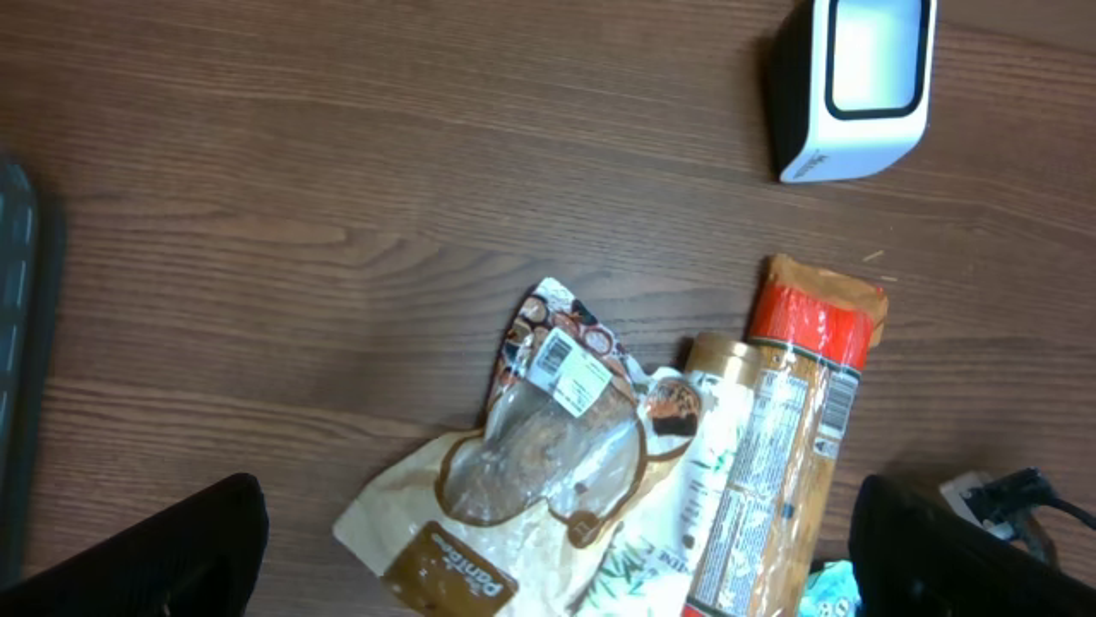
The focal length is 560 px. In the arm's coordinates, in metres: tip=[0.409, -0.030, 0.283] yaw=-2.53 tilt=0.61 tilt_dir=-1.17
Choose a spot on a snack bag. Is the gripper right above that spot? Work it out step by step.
Snack bag: at (482, 525)
Where the gripper would land: (486, 417)
Offset right in the image ≈ -0.002 m
Offset up in the image ≈ -0.065 m
Image right, in the arm's axes = (cos(yaw), sin(yaw)) = (cos(-2.53), sin(-2.53)) = (-0.819, -0.574)
Image up, in the arm's axes = (-sin(yaw), cos(yaw)) = (0.574, -0.819)
Move = offset right × image right + offset up × image up = -0.002 × (-0.819, -0.574) + (-0.065) × (0.574, -0.819) = (-0.036, 0.054) m
Goal = tip + move = (0.409, -0.030) + (-0.036, 0.054) = (0.373, 0.024) m
Distance to move = √((-0.036)² + 0.054²) = 0.065 m
Lined up (within 0.02 m)? 0.065 ≥ 0.02, so no
